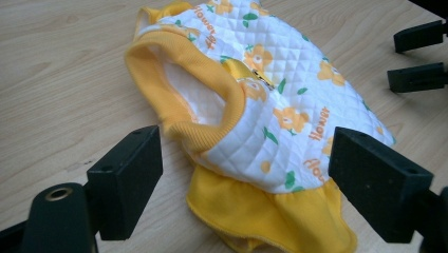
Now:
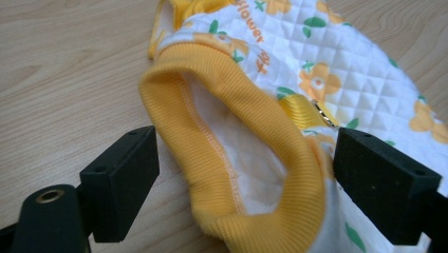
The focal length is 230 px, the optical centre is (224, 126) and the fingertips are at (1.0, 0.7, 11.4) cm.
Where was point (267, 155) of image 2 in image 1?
[215, 98]
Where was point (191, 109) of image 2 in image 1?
[164, 78]
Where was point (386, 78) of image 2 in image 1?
[301, 48]
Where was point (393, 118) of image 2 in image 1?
[306, 73]
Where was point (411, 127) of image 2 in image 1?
[318, 77]
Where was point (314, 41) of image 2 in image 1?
[251, 30]
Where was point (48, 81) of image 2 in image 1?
[57, 72]
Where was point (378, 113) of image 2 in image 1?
[297, 71]
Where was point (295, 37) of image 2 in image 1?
[238, 29]
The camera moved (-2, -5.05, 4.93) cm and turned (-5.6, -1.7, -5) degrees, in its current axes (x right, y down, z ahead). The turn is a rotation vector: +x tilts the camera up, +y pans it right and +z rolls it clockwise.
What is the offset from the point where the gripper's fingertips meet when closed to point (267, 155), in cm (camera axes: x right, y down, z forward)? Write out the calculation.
Same point in image 1: (215, 98)
Lens distortion: small
Without the rotation = (215, 98) rotated by (5.6, 1.7, 5) degrees = (225, 74)
Shift in y = 74 - 155 = -81 px
Pixels from centre = 74 - 126 = -52 px
Depth = (focal length × move down - pixels from centre × move ahead) / shift = (230 × (-5.05) - (-52) × 4.93) / (-81) = (-1161.5 - (-256.36)) / (-81) = -905.14 / (-81) = 11.2 cm
Right of the camera = (x - centre x) × depth / focal length = (267 - 224) × 11.2 / 230 = 2.1 cm
Down from the camera = (y - centre y) × depth / focal length = (155 - 126) × 11.2 / 230 = 1.4 cm
From the fingertips = (right, down, depth) - fingertips = (2.1, 1.4, 11.2) - (1.0, 0.7, 11.4) = (1.1, 0.7, -0.2) cm
Between the fingers? yes
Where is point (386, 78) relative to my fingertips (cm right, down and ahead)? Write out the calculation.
Same point in image 1: (301, 48)
Lens distortion: small
Without the rotation = (301, 48) rotated by (5.6, 1.7, 5) degrees = (320, 29)
Shift in x = 320 - 386 = -66 px
Pixels from centre = 320 - 224 = 96 px
Depth = (focal length × move right - pixels from centre × move ahead) / shift = (230 × (-2) - 96 × 4.93) / (-66) = (-460 - 473.28) / (-66) = -933.28 / (-66) = 14.1 cm
Right of the camera = (x - centre x) × depth / focal length = (386 - 224) × 14.1 / 230 = 9.9 cm
Down from the camera = (y - centre y) × depth / focal length = (78 - 126) × 14.1 / 230 = -2.9 cm
From the fingertips = (right, down, depth) - fingertips = (9.9, -2.9, 14.1) - (1.0, 0.7, 11.4) = (8.9, -3.6, 2.7) cm
Between the fingers? no
